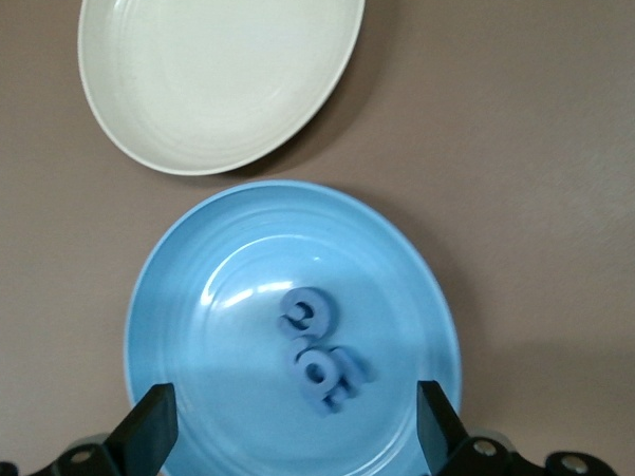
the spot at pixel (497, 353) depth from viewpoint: 207 millimetres.
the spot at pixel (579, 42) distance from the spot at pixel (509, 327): 146 millimetres.
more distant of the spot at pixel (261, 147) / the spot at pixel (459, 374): The spot at pixel (261, 147).
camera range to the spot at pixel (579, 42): 198 millimetres.
